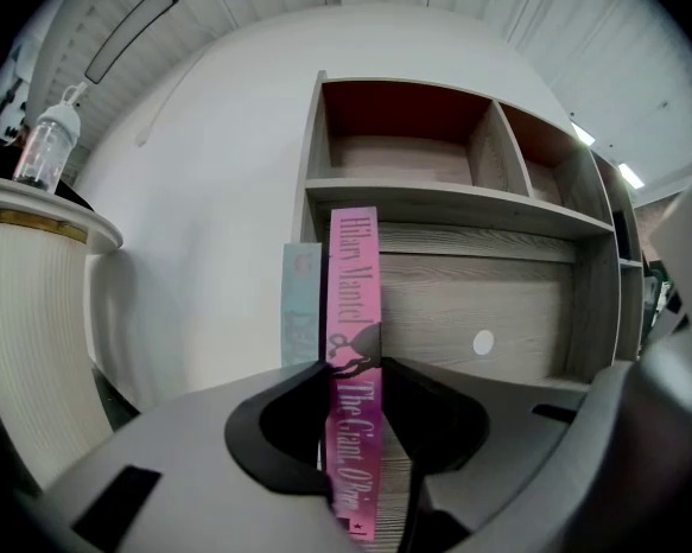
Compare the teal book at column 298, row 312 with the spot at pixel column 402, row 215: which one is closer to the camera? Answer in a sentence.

It looks like the teal book at column 298, row 312 is nearer.

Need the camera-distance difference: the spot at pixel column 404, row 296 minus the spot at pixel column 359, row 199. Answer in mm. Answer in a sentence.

I'd say 80 mm.

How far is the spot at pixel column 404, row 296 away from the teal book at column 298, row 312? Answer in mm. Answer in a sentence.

It's about 210 mm.

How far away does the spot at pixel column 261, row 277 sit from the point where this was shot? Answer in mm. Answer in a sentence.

The camera is 339 mm from the spot at pixel column 261, row 277.

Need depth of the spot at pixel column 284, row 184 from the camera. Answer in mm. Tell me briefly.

Roughly 343 mm from the viewpoint.

